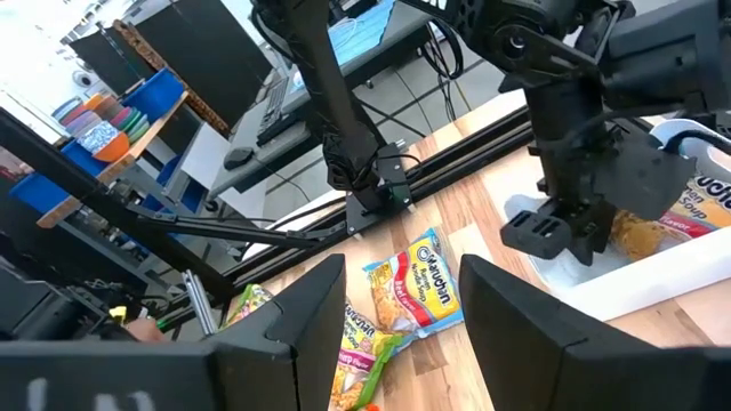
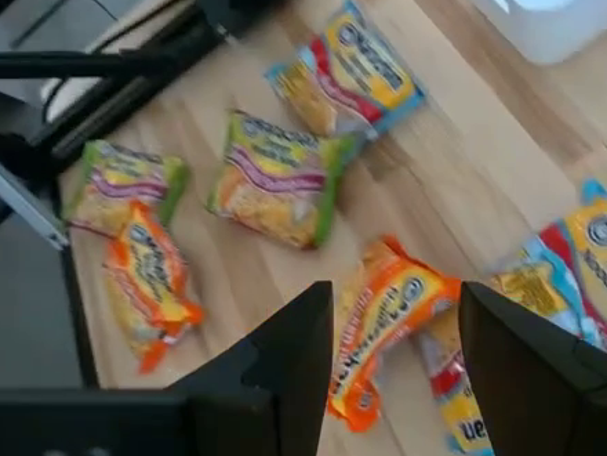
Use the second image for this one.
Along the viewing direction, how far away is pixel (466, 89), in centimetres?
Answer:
39.2 centimetres.
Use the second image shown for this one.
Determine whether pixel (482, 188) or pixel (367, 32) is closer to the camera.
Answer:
Pixel (482, 188).
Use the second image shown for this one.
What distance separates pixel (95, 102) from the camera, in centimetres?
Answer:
61.8 centimetres.
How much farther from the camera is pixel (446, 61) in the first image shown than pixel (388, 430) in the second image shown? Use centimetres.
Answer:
116.5 centimetres.
